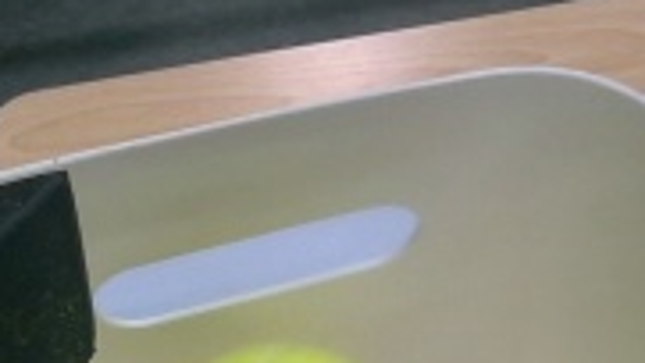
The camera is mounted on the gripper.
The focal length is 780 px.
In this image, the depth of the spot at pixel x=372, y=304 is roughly 225 mm.
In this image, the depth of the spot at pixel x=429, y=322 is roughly 237 mm.
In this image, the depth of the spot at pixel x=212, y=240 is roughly 186 mm.
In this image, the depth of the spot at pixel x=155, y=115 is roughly 398 mm.
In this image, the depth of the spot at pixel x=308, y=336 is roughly 227 mm.
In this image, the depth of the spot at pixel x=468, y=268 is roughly 221 mm.
